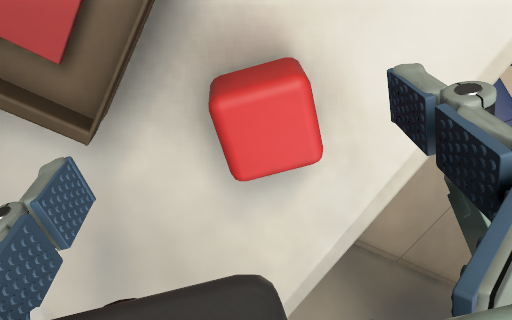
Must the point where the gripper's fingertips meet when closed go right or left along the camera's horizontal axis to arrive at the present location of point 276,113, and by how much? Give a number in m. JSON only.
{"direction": "right", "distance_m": 0.020}

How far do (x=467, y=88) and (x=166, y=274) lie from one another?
0.761 feet

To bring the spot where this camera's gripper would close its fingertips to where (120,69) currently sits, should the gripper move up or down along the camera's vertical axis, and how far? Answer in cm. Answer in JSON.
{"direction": "up", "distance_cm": 3.1}

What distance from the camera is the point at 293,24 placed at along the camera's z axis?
0.20 meters

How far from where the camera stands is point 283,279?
0.29m

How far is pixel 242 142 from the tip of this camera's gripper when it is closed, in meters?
0.02

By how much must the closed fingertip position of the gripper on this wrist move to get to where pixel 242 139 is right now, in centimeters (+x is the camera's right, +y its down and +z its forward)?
(0.4, 0.0, 1.7)

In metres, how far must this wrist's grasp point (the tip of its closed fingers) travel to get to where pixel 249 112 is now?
0.02

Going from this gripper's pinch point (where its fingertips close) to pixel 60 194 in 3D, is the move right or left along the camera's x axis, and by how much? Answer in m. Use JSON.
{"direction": "left", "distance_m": 0.068}

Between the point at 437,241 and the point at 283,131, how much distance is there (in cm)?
135.7

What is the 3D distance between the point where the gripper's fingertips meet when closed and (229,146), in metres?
0.02

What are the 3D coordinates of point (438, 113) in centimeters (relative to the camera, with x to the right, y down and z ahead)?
(5.8, -1.5, 12.5)

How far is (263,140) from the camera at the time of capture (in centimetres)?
19.0

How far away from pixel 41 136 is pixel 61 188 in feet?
0.28

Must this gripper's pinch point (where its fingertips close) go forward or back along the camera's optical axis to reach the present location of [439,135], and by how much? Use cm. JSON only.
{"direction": "back", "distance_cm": 4.5}

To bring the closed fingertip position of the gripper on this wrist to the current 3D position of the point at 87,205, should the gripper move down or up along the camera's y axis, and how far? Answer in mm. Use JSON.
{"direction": "down", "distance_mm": 30}

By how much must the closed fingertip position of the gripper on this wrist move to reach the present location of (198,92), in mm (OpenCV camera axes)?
(-22, -28, 45)

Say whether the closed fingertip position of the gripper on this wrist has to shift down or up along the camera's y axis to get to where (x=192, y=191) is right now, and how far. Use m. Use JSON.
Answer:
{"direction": "down", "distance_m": 0.030}

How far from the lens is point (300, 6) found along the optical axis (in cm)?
19.8

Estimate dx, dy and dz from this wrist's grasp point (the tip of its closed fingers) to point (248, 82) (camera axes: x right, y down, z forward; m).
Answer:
(0.007, -0.027, 0.014)
